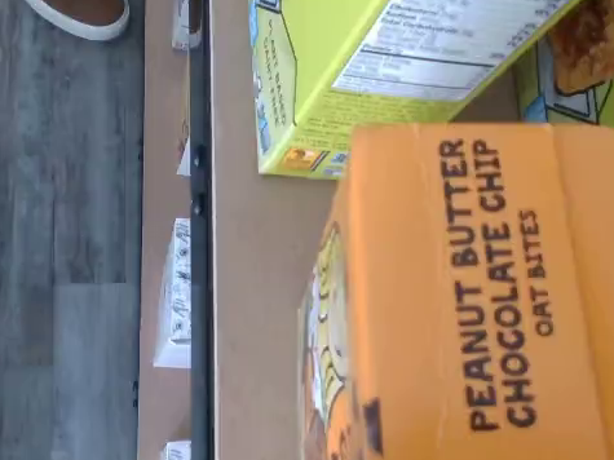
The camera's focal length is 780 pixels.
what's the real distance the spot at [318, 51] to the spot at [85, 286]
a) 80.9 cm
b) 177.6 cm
a
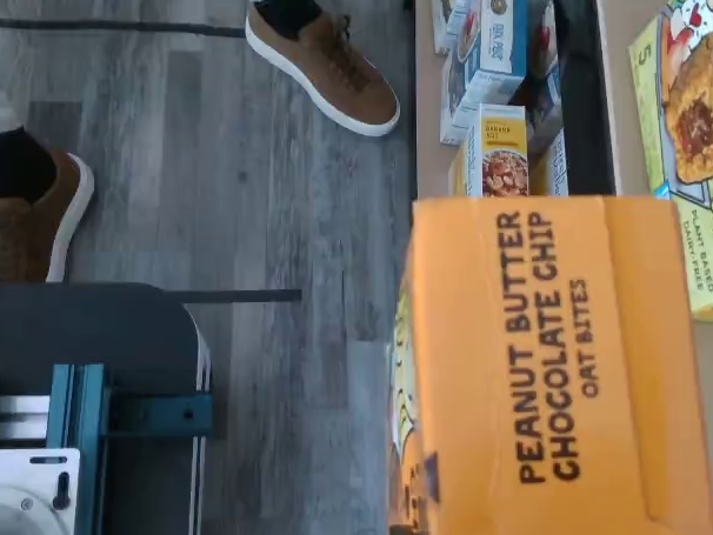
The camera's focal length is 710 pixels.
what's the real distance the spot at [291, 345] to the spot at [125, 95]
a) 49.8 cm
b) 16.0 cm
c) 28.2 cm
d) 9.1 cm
a
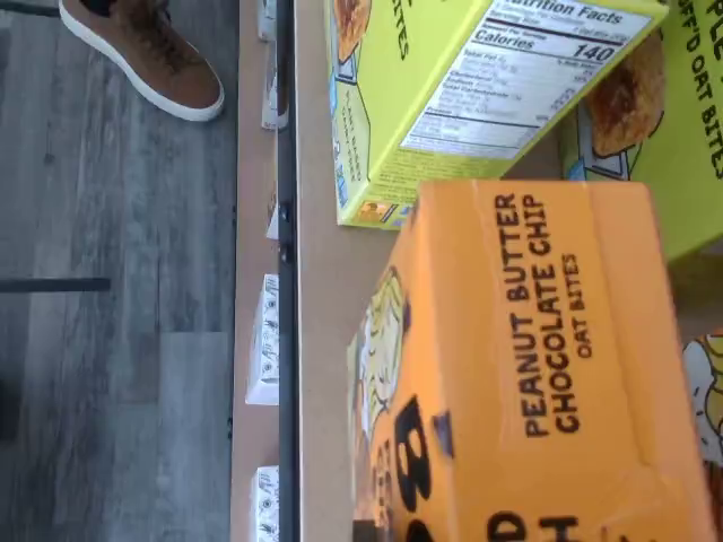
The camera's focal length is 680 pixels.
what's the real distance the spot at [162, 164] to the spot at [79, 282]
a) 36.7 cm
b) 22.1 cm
b
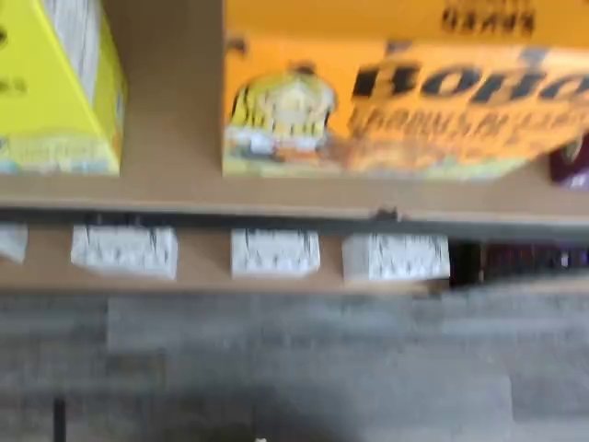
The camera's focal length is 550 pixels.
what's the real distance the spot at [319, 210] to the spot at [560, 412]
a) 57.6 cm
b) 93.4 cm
b
